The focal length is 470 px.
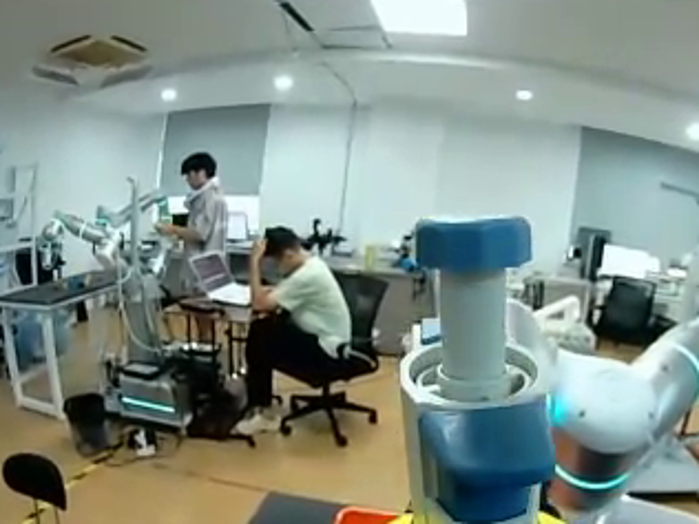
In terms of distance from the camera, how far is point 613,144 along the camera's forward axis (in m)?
4.77

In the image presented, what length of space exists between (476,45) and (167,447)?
345.1 cm

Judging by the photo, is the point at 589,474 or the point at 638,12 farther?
the point at 638,12

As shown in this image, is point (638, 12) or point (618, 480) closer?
point (618, 480)

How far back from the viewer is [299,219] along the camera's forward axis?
5692mm

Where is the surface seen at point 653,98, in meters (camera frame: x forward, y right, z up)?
(3.159, 2.388, 1.496)

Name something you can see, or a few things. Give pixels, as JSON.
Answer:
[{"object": "pipette", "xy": [476, 456]}]

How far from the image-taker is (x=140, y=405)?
97.85 inches

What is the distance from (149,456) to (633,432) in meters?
2.49

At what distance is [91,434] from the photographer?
2185 millimetres

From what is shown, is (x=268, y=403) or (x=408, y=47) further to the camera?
(x=408, y=47)

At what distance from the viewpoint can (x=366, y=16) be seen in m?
3.01

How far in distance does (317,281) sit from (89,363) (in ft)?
7.92

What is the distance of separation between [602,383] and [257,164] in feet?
18.89

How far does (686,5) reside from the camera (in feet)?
5.86

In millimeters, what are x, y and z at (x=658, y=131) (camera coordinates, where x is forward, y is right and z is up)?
(4162, 3185, 1573)

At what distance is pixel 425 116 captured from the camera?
5026 millimetres

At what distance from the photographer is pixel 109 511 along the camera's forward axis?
5.643 feet
